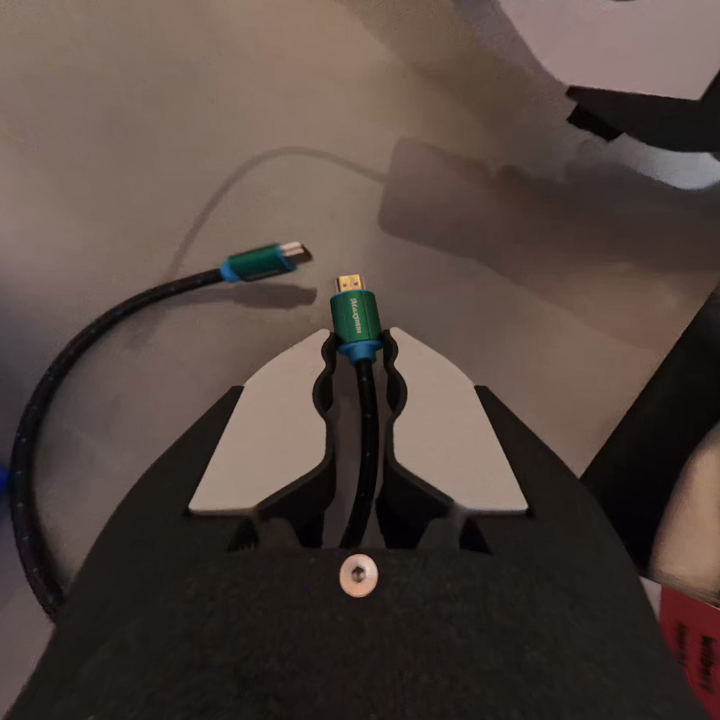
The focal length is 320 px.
Give an estimate of the distance between the spot at (83, 202) and the spot at (612, 391). [cm] Just the number.
30.3

how far is it the spot at (389, 472) to the spot at (516, 385)
[cm] Just the number.
12.7

Quick one: the spot at (717, 330) nearer the lens than the spot at (516, 385)? True or false?
False

